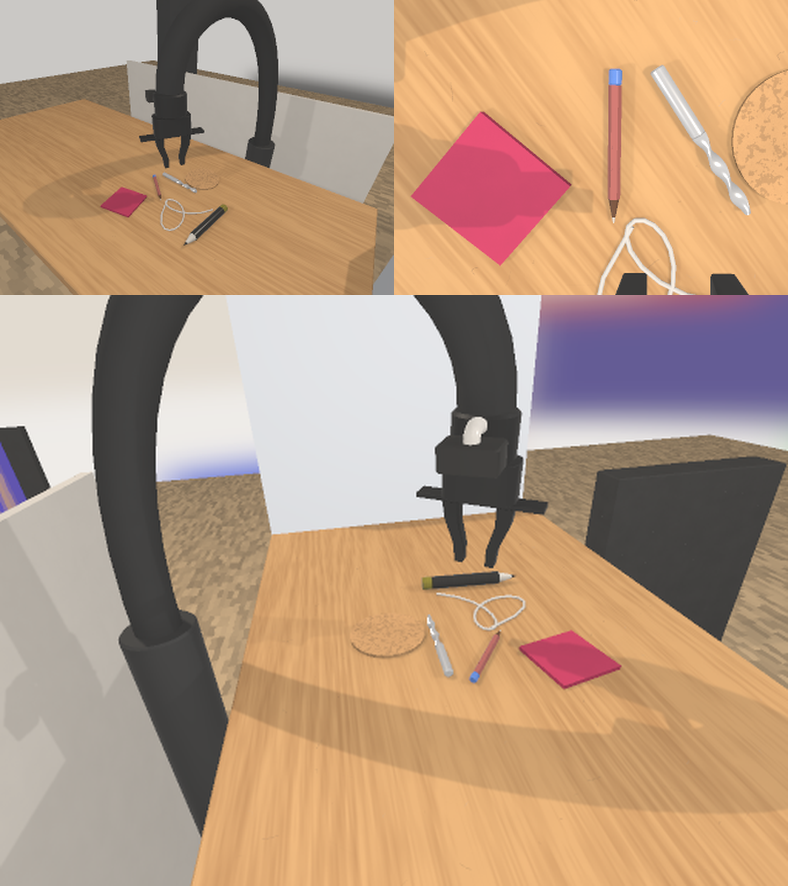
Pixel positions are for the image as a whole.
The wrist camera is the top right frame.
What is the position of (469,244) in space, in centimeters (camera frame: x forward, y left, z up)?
(24.2, 8.0, -6.7)

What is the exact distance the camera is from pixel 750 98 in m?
0.192

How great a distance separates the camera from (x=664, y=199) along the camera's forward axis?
21.6 cm

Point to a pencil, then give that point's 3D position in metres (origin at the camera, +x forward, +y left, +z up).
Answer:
(614, 139), at (0.206, -0.017, 0.005)

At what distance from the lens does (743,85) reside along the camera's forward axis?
19.6 centimetres

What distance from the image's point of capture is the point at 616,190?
0.212 m

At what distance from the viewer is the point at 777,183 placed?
0.650ft

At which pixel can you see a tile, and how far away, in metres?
(490, 189), 0.227 metres

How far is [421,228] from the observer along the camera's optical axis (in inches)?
9.63

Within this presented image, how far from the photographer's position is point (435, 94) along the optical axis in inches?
8.95

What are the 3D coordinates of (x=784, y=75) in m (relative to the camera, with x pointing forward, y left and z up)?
(0.187, -0.124, 0.046)

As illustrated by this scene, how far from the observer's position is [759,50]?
19.1cm
